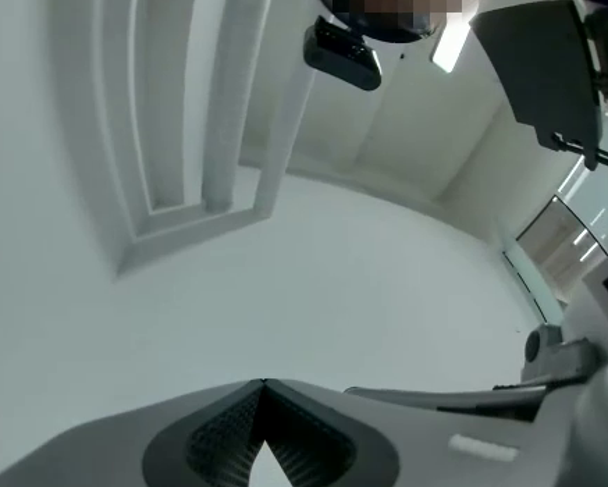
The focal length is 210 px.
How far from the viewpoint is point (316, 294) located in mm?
720

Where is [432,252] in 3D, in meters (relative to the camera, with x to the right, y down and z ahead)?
(0.831, 0.037, 1.307)

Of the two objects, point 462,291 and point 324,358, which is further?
point 462,291

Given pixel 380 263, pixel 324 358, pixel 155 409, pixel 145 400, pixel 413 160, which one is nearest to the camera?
pixel 155 409

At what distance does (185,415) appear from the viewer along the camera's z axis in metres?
0.054

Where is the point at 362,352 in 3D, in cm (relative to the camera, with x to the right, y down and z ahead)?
(19.4, 33.7, 60.7)

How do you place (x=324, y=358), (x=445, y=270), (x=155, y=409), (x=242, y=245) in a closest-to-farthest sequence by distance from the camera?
(x=155, y=409) < (x=324, y=358) < (x=242, y=245) < (x=445, y=270)

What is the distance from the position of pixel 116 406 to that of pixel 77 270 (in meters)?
0.339

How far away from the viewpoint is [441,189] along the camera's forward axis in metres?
2.879

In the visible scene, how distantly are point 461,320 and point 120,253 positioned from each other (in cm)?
148.5

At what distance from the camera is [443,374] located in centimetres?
64.4

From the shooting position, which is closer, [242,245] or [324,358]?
[324,358]

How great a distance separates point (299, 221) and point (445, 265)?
1.000 metres

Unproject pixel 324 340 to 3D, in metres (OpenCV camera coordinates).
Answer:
(0.070, 0.290, 0.597)

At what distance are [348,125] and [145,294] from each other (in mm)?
2269

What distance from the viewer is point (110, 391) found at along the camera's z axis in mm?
284

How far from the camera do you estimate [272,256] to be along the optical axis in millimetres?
782

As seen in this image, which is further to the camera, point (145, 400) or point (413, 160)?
point (413, 160)

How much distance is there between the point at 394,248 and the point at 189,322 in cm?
105.4

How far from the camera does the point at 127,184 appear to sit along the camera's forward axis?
1.810 feet

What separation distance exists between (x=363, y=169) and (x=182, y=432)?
9.043 ft

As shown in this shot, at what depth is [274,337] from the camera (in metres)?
0.551

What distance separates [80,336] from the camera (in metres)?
0.305
